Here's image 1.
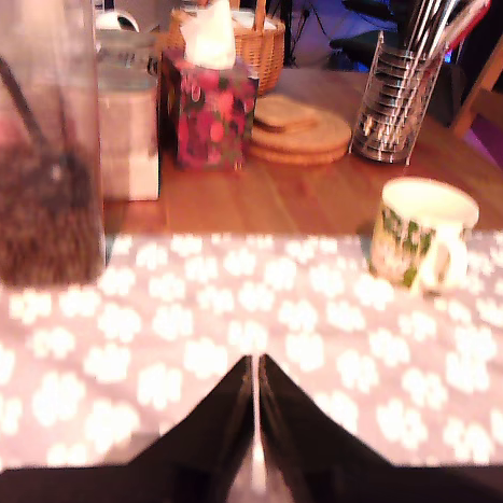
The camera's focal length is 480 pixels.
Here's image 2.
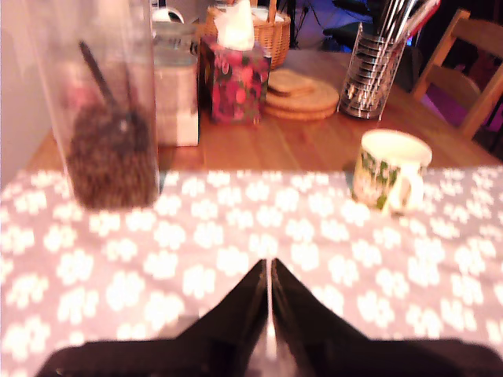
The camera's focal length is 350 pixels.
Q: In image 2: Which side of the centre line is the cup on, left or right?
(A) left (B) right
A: (B) right
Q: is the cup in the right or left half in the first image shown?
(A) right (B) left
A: (A) right
